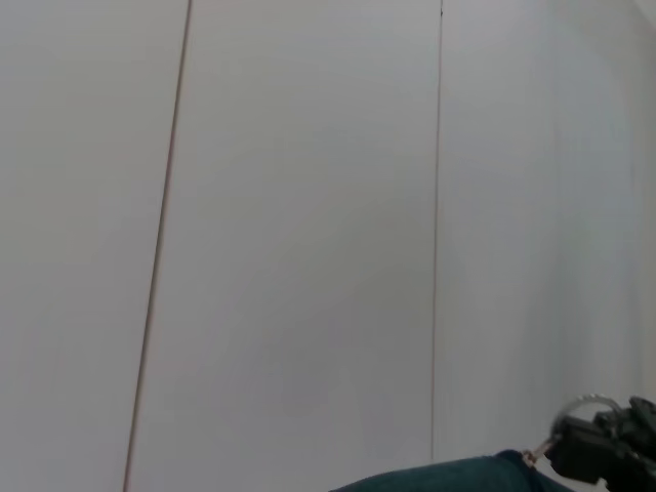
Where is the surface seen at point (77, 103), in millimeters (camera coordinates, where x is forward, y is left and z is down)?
(454, 176, -105)

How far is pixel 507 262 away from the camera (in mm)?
905

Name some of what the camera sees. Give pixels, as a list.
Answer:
- bag (451, 478)

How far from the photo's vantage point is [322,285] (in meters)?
0.620

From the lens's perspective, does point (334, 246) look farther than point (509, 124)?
No

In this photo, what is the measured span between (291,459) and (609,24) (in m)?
1.242

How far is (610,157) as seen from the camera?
50.12 inches

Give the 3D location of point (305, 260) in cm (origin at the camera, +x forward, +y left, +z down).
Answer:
(60.7, 1.5, 1.2)

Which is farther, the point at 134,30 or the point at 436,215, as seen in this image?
the point at 436,215

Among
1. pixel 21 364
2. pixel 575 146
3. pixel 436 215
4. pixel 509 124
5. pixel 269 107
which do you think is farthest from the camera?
pixel 575 146

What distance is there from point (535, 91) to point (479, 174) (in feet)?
0.878

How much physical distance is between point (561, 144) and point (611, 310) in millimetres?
331

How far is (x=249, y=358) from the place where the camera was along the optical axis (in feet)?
1.783

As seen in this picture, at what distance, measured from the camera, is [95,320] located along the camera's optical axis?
1.460 ft

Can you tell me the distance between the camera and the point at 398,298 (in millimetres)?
708

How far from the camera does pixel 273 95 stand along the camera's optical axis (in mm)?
602

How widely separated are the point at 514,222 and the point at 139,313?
63.3 centimetres

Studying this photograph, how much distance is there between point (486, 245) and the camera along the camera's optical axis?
34.12 inches
